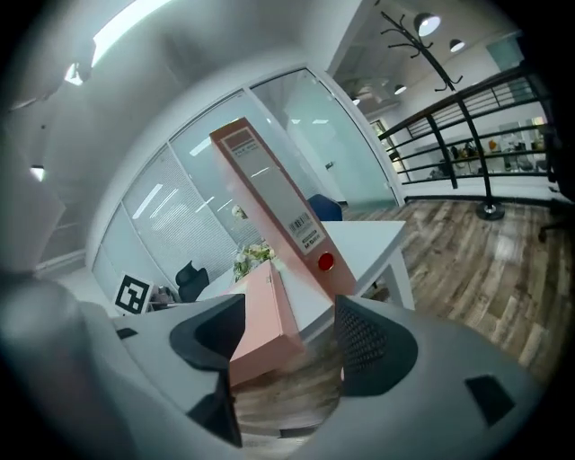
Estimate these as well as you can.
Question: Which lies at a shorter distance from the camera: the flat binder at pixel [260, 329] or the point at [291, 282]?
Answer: the flat binder at pixel [260, 329]

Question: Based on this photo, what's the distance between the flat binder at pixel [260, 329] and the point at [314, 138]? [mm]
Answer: approximately 2527 mm

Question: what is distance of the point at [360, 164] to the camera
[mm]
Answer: approximately 1698 mm

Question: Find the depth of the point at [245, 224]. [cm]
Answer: approximately 141.3 cm

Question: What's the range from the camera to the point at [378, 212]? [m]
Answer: approximately 1.817 m

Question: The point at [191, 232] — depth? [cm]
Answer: approximately 136.0 cm

